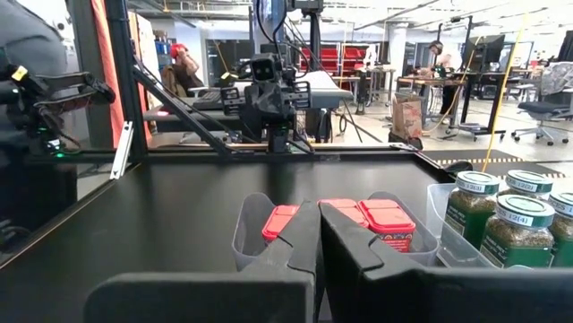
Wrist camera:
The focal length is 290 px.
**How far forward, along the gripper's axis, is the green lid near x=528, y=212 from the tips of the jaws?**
about 168 millimetres

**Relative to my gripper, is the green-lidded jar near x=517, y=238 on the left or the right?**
right

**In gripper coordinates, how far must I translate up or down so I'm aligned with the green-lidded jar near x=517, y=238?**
down 122 millimetres

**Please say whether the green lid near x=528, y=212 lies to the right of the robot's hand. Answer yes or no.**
yes

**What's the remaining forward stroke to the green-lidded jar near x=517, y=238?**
about 159 millimetres

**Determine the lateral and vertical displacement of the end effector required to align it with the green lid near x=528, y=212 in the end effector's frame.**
right 237 millimetres, down 96 millimetres

